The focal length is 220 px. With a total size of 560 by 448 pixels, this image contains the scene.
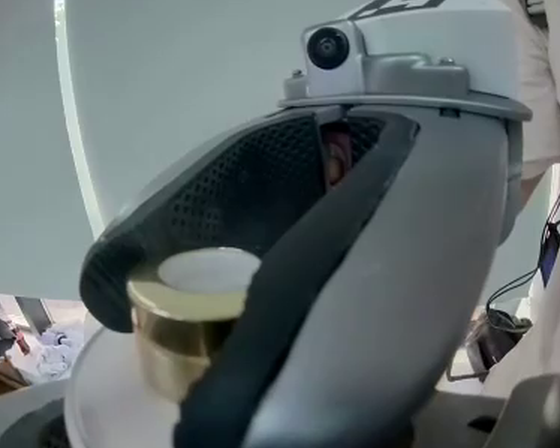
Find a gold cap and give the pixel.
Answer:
(181, 318)

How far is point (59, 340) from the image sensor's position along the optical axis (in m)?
0.696

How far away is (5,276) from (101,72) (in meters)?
1.161

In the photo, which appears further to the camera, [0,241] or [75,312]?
[75,312]

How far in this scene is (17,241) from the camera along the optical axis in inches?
22.42

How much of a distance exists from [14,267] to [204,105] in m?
1.183

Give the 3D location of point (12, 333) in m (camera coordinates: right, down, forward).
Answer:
(-1.315, 0.532, 0.532)

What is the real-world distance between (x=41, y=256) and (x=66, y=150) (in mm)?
498

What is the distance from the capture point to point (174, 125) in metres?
0.582

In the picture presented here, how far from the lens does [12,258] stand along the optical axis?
0.581m

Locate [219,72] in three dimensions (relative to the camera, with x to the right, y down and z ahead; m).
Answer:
(-0.139, -0.420, 0.562)

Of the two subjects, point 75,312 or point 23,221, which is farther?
point 75,312

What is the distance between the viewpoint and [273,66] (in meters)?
0.574

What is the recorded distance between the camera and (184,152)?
603 millimetres

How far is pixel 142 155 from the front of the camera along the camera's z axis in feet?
1.938

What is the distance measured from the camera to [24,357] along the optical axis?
58.4cm

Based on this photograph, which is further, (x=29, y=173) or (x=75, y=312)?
(x=75, y=312)

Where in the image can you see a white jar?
(126, 435)

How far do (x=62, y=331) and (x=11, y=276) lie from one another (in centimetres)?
42.3
